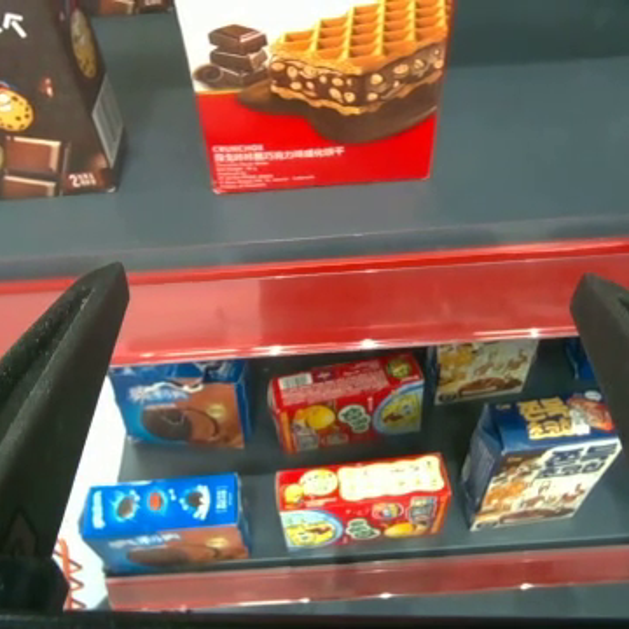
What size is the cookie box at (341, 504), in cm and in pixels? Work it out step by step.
Actual size ≈ 14.1 cm
Opposite edges: (280, 511), (449, 493)
Size in pixels = √((449 − 280)² + (511 − 493)²) = 170 px
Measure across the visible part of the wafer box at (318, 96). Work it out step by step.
Actual size ≈ 9.8 cm
Opposite edges: (196, 96), (439, 96)
Size in pixels = 439 − 196 = 243 px
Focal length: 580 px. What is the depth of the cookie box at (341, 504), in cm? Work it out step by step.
Depth = focal length × actual size / size in pixels = 580 × 14.1 / 170 = 48.1 cm
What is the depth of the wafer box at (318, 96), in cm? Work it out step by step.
Depth = focal length × actual size / size in pixels = 580 × 9.8 / 243 = 23.4 cm
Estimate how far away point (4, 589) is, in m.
0.069
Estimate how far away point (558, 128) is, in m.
0.279
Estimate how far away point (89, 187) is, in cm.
25.1
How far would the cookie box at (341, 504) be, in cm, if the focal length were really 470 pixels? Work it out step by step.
Depth = focal length × actual size / size in pixels = 470 × 14.1 / 170 = 39.0 cm
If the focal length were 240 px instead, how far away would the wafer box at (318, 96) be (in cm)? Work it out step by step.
Depth = focal length × actual size / size in pixels = 240 × 9.8 / 243 = 9.7 cm
